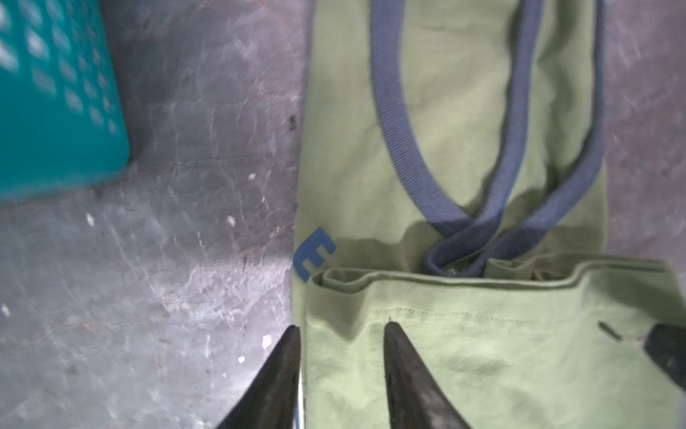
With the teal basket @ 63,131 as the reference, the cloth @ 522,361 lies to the right in the picture.
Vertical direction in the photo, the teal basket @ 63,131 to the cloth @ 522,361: down.
